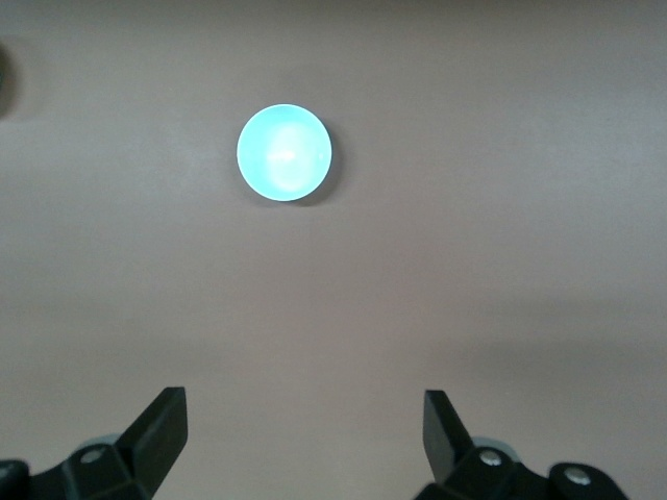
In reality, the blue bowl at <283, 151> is 0.122 m wide.
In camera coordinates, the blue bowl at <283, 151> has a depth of 0.546 m.
